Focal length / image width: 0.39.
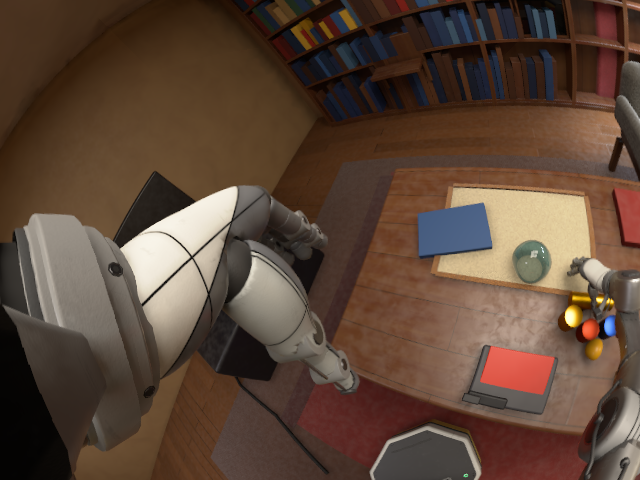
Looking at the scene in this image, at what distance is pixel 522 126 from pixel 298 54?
8.077ft

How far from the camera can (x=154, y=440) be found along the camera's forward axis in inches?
77.52

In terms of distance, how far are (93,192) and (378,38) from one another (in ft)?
9.984

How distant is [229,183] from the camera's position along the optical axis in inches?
107.57

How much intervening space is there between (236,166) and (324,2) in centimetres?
208.2

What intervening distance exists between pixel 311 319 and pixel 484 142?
7.786ft

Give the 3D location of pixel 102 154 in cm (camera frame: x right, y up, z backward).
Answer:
(-203.2, 79.9, -159.9)

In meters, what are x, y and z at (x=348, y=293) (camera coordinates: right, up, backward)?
(0.211, -0.396, -1.807)

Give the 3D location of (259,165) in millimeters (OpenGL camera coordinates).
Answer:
(-772, 950, -3017)

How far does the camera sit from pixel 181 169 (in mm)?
2267

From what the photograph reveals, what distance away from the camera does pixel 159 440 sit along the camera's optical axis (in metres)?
2.023

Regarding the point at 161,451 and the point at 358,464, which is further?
the point at 161,451

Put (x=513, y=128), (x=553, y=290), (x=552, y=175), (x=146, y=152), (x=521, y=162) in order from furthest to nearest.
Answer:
(x=146, y=152) → (x=513, y=128) → (x=521, y=162) → (x=552, y=175) → (x=553, y=290)

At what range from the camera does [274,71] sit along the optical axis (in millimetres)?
2942

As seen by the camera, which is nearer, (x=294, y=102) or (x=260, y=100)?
(x=260, y=100)

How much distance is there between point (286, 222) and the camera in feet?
0.529

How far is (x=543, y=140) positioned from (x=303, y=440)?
3037 millimetres

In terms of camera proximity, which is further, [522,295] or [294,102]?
[294,102]

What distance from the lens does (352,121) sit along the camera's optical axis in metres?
3.006

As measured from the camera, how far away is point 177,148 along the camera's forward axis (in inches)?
86.30

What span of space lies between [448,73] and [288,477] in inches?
146.12

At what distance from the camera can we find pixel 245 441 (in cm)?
156.1

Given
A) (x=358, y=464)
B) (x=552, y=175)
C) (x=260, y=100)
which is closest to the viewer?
(x=552, y=175)
